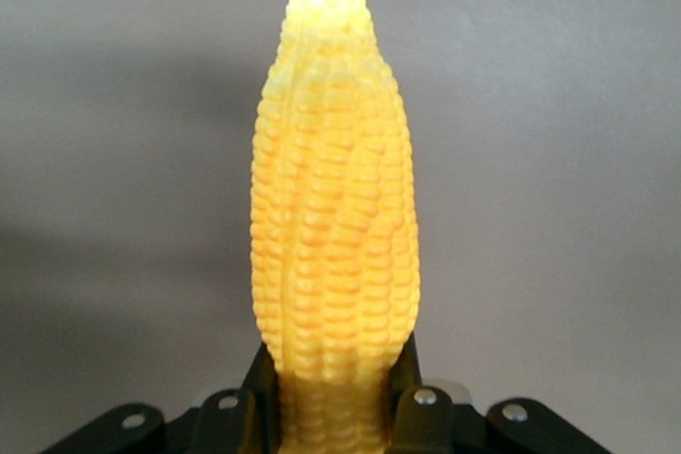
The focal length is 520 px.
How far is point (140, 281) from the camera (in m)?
0.325
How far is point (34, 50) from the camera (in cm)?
29.6
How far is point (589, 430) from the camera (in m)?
0.344
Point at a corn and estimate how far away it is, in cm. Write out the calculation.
Position in the image: (334, 231)
Endpoints: (251, 218), (414, 212)
Size in the image = sqrt((414 - 251)^2 + (218 - 212)^2) = 163 px
Physical size ≈ 3.9 cm
Distance from the camera = focal length * physical size / size in the image = 520 * 3.9 / 163 = 12.4 cm
